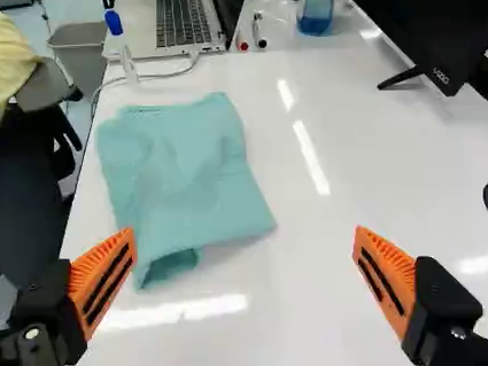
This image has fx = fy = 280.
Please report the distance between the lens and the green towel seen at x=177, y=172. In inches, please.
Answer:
I'd say 12.2 in.
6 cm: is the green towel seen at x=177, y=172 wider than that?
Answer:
yes
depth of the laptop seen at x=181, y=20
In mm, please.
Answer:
558 mm.
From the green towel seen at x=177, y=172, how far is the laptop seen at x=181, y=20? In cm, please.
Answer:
I get 40.3 cm.
